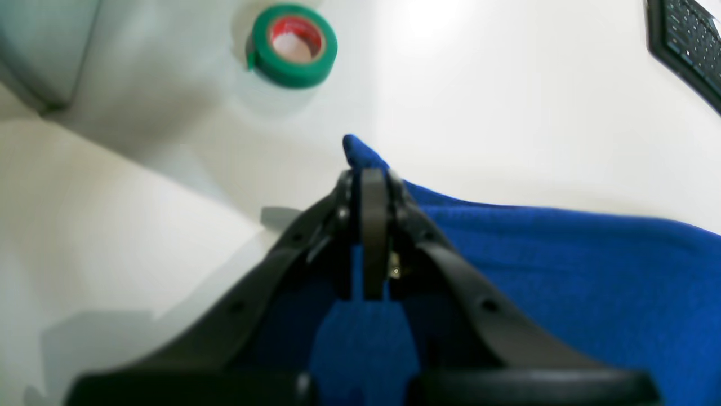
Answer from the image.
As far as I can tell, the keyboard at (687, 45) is 36.3 centimetres from the camera.
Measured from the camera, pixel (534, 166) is 25.7 centimetres away.
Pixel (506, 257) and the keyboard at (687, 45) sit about 41.3 centimetres from each other.
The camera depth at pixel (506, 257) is 19.8 centimetres.
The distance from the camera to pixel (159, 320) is 16.3 centimetres.
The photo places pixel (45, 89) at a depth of 15.5 centimetres.
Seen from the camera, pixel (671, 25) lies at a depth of 36.7 centimetres.
